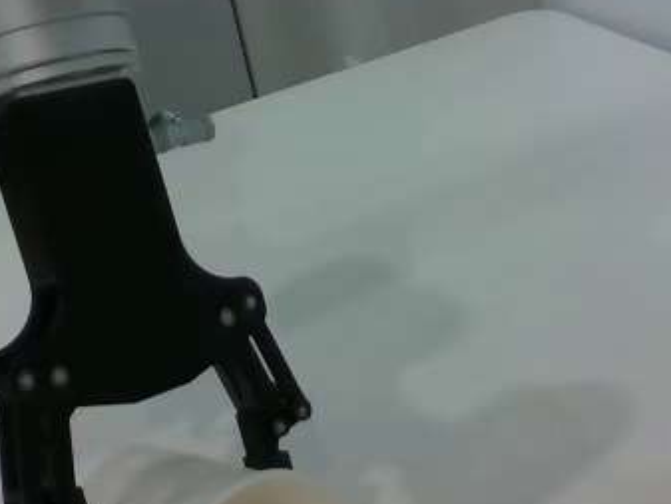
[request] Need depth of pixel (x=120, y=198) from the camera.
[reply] ~32.2 cm
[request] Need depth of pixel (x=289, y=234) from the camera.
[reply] ~62.5 cm
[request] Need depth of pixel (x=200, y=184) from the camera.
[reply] ~69.6 cm
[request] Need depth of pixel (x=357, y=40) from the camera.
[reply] ~139.0 cm
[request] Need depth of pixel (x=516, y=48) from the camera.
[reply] ~79.7 cm
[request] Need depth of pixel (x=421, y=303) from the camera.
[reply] ~54.7 cm
